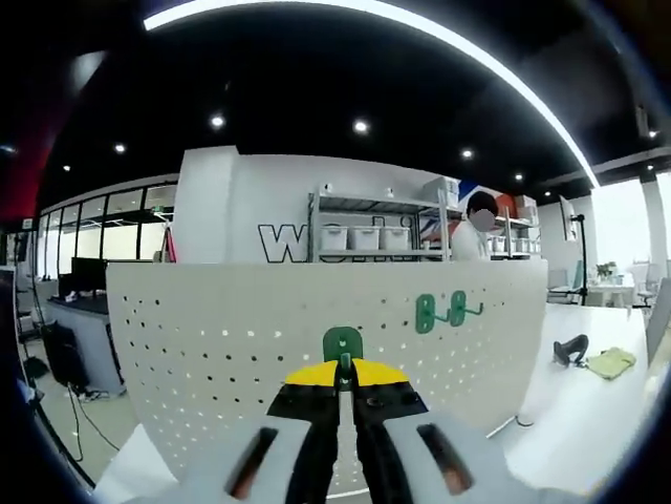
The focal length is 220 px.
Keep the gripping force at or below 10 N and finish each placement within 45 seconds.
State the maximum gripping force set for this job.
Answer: The maximum gripping force is 10 N.
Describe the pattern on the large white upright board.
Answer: Rows of small round holes
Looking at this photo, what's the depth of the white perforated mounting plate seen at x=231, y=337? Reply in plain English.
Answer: 17.9 cm or so.
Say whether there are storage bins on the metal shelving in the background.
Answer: Yes, there are light-coloured bins on the metal shelving.
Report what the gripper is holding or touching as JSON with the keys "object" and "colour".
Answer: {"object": "plastic hook", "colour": "green"}
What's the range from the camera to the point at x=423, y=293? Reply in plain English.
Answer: It's 22.5 cm away.
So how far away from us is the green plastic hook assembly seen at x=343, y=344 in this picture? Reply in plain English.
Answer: 12.9 cm from the camera.
